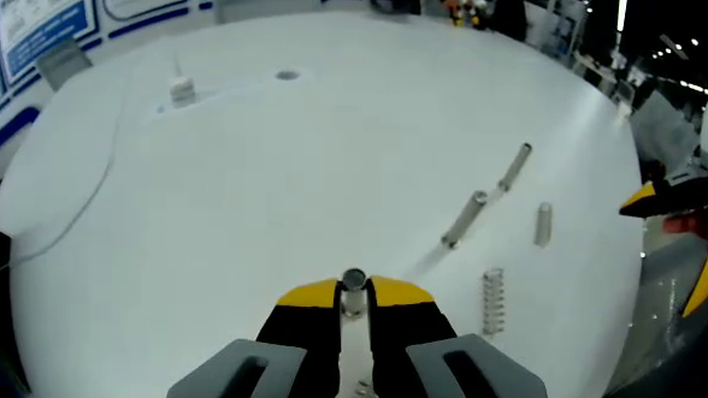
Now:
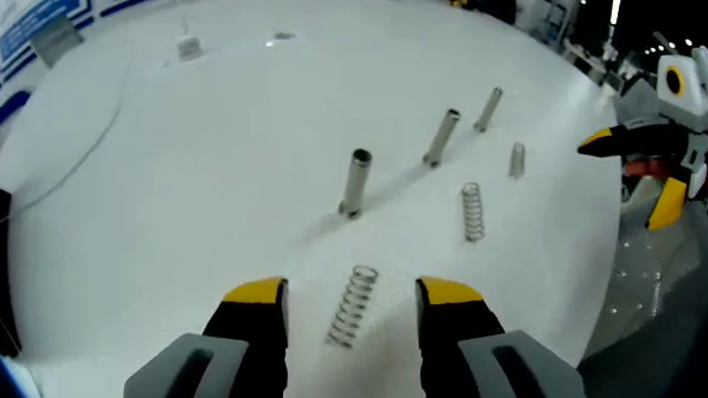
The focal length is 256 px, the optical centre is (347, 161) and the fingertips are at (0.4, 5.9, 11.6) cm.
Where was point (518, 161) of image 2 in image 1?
[545, 226]
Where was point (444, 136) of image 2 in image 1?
[469, 218]
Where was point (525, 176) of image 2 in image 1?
[551, 242]
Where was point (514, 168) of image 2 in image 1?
[540, 235]
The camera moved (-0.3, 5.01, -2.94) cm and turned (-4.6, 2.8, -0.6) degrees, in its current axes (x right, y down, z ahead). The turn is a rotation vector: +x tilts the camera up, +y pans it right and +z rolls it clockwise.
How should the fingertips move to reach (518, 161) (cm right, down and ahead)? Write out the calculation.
Same point in image 1: (545, 226)
Lens distortion: too large to triangulate
Depth ≈ 23.9 cm
Right of the camera ≈ 19.0 cm
Down from the camera ≈ 0.1 cm
From the fingertips = (right, down, depth) − fingertips = (19.0, 0.1, 23.9) − (0.4, 5.9, 11.6) = (18.6, -5.8, 12.3) cm
Between the fingers? no
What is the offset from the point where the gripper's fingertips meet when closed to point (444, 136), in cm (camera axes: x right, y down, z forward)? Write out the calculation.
Same point in image 1: (469, 218)
Lens distortion: too large to triangulate
Depth ≈ 20.4 cm
Right of the camera ≈ 8.2 cm
Down from the camera ≈ -2.1 cm
From the fingertips = (right, down, depth) − fingertips = (8.2, -2.1, 20.4) − (0.4, 5.9, 11.6) = (7.8, -8.0, 8.8) cm
Between the fingers? no
